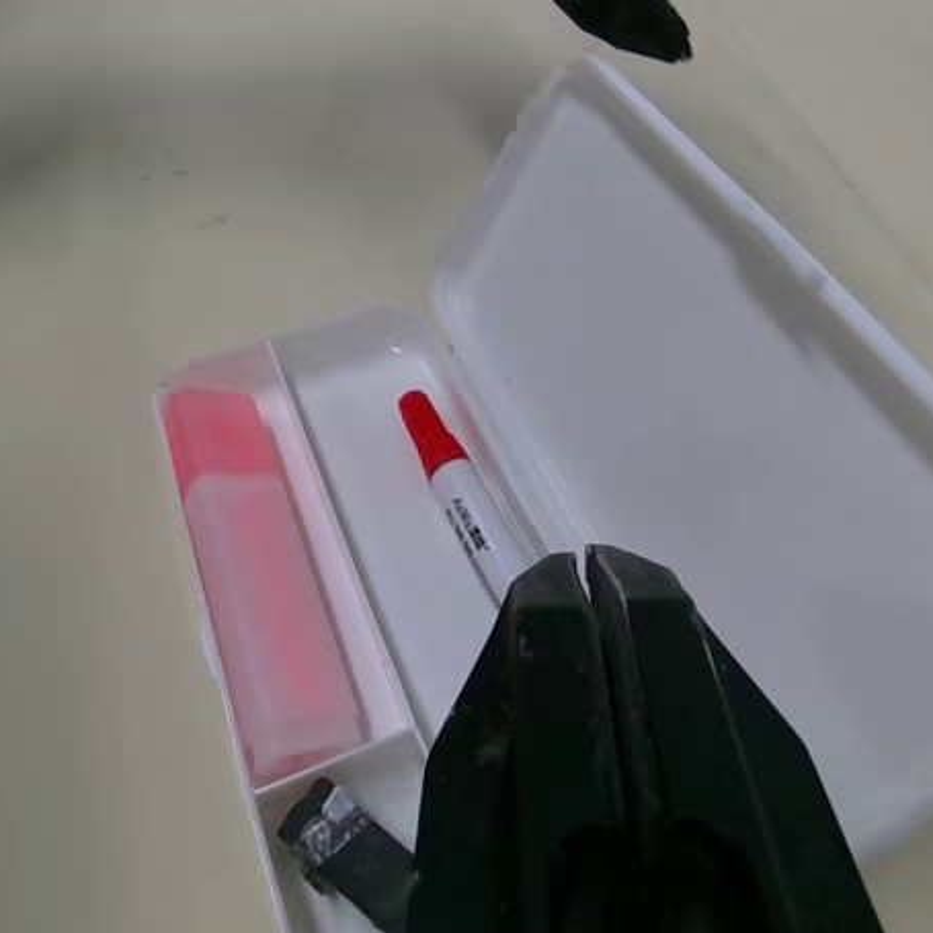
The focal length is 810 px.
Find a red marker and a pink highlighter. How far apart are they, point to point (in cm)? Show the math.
Red marker: pixel (491, 548), depth ≈ 21.3 cm
Pink highlighter: pixel (286, 677), depth ≈ 18.9 cm
Gap across the image ≈ 5.5 cm
Depth gap = 21.3 - 18.9 = 2.4 cm
Straight-line distance = sqrt(gap across the image^2 + depth gap^2) = sqrt(5.5^2 + 2.4^2) = 6.0 cm
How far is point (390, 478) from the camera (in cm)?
23.7
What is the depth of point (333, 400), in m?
0.252
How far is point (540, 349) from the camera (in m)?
0.227
